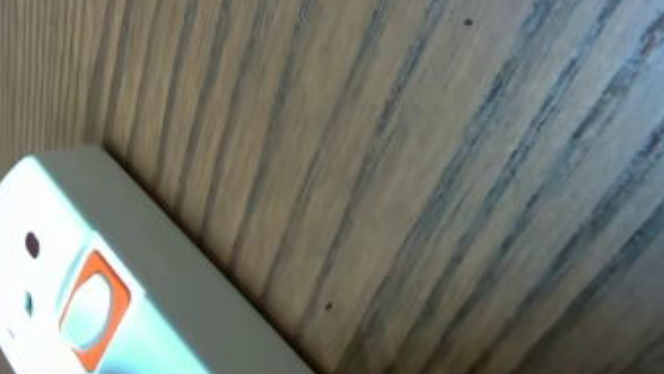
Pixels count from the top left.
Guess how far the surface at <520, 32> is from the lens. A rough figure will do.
3 inches.
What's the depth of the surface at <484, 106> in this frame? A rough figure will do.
Approximately 3 inches.
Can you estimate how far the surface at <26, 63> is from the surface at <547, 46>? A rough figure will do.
Estimated: 6 inches.
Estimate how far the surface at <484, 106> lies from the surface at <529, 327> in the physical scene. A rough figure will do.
My estimate is 1 inch.
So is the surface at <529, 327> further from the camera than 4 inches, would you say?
no
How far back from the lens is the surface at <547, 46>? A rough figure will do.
It's roughly 3 inches from the lens.
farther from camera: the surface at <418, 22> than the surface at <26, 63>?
no
